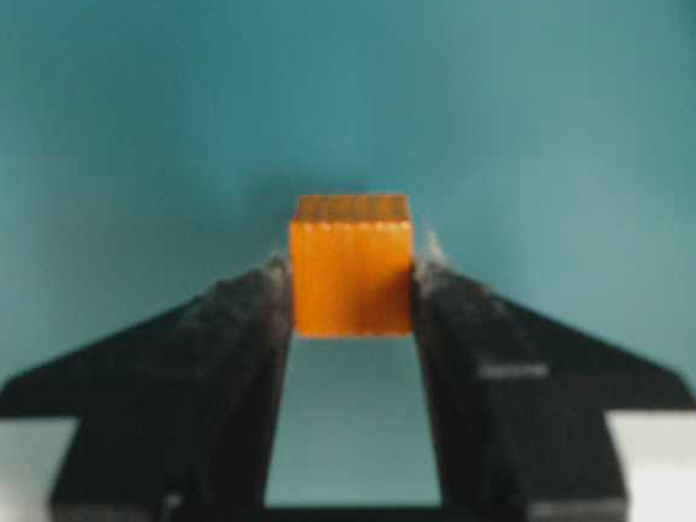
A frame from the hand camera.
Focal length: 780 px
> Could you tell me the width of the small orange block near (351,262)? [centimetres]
about 2.3cm
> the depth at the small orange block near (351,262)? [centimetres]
about 15.1cm
